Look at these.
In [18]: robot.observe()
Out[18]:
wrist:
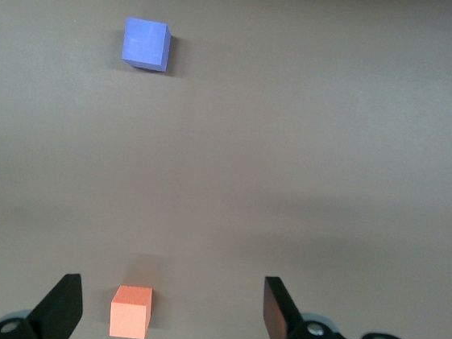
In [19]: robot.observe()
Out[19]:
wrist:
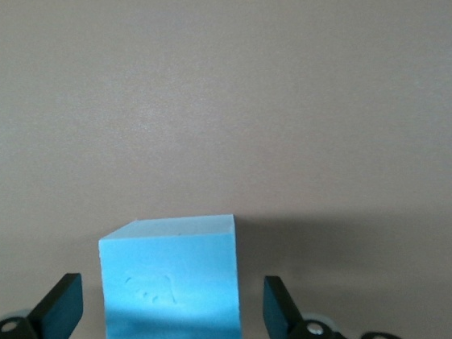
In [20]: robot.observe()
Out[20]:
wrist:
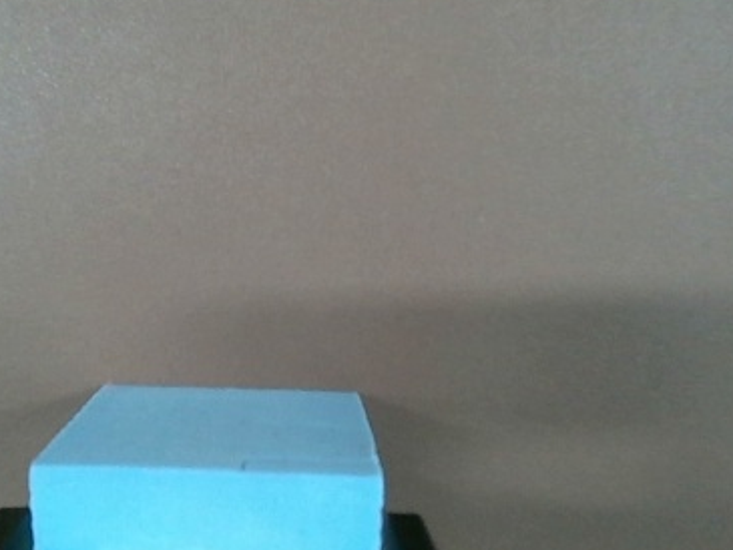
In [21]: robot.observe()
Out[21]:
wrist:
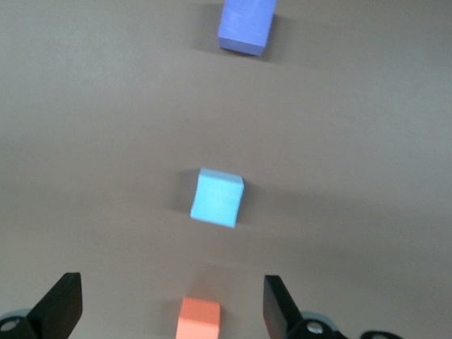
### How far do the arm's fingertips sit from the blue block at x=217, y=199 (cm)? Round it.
Roughly 26 cm.

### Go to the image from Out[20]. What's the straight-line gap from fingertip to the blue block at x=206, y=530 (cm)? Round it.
Distance is 3 cm.

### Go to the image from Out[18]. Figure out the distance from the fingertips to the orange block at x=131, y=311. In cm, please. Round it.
42 cm away.

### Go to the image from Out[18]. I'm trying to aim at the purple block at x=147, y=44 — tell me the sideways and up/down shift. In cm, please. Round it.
Shift 6 cm left and 21 cm up.

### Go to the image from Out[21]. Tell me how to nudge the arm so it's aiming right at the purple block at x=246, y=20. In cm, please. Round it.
Move the gripper 7 cm right and 21 cm up.

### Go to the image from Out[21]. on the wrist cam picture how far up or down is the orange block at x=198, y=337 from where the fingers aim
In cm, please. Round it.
The orange block at x=198, y=337 is 22 cm down.

